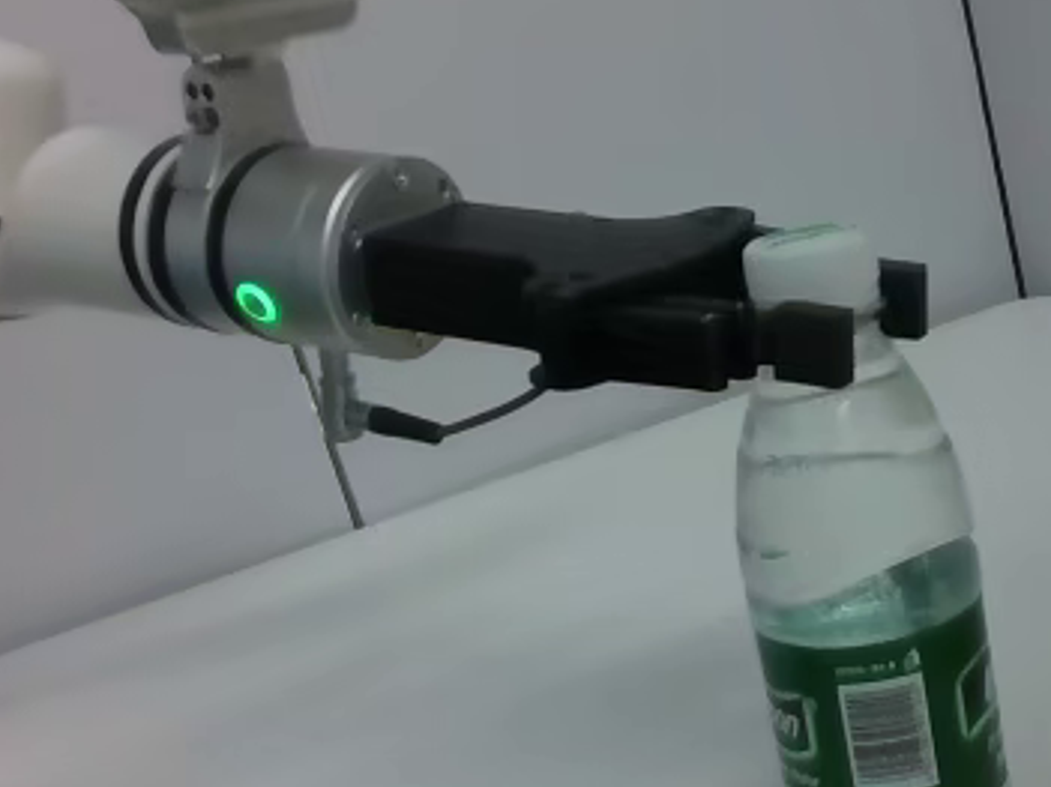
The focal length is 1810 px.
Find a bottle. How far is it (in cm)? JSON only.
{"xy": [851, 501], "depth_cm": 43.7}
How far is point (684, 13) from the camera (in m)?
0.946
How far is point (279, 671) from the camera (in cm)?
77.1
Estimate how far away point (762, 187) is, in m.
0.990
